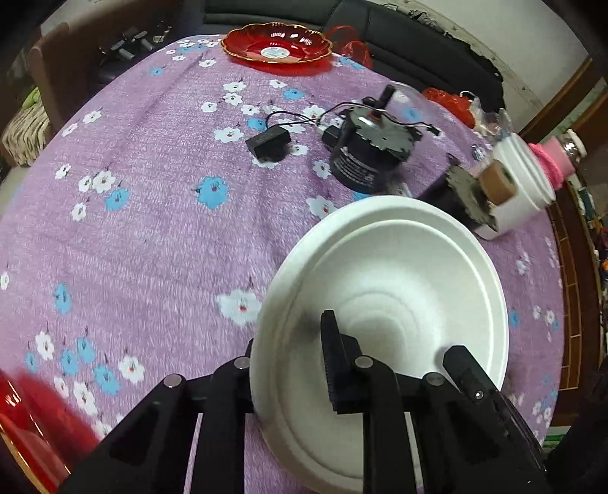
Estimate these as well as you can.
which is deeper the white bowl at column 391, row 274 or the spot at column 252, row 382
the white bowl at column 391, row 274
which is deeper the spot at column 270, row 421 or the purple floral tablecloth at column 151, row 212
the purple floral tablecloth at column 151, row 212
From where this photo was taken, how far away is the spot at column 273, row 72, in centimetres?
22.7 centimetres
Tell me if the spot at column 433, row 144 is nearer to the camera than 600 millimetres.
yes
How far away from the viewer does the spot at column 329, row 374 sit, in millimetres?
76 millimetres
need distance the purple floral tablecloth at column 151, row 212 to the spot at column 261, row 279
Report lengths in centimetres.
9.7 centimetres
